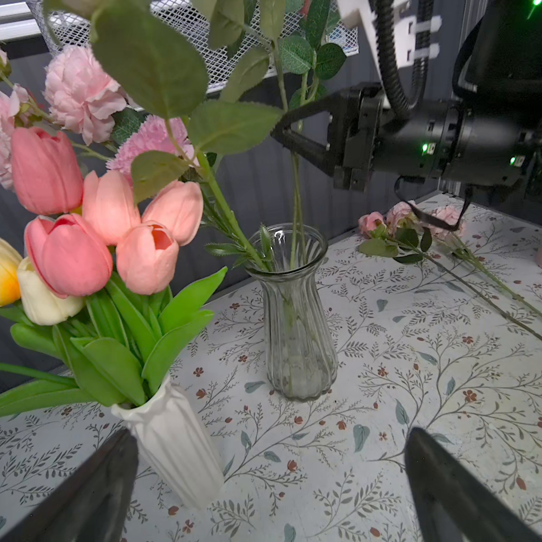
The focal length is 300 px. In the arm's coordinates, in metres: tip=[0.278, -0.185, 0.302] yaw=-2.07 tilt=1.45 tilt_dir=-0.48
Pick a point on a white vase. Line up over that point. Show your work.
White vase: at (172, 450)
Going straight down, the gripper lands: below the image
Error right in the image ≈ -0.118 m
Error up in the image ≈ 0.092 m
Image right, in the arm's axes = (cos(yaw), sin(yaw)) = (cos(-2.07), sin(-2.07)) = (-0.479, -0.878)
Image up, in the arm's axes = (-sin(yaw), cos(yaw)) = (0.878, -0.479)
Move = error right · image right + error up · image up = -0.118 · (-0.479, -0.878) + 0.092 · (0.878, -0.479) = (0.137, 0.060) m
Goal = tip + move = (0.278, -0.185) + (0.137, 0.060) = (0.415, -0.125) m
Distance to move = √(0.137² + 0.060²) = 0.150 m
Lined up before the move (within 0.02 m)? 0.150 ≥ 0.02, so no
